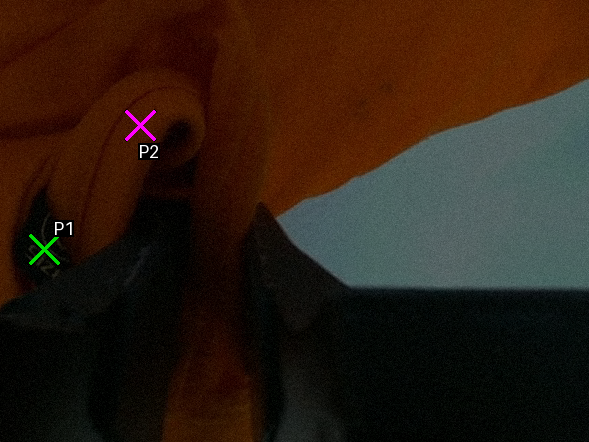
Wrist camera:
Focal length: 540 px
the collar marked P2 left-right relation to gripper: Left.
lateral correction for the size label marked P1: Left by 3.6 centimeters.
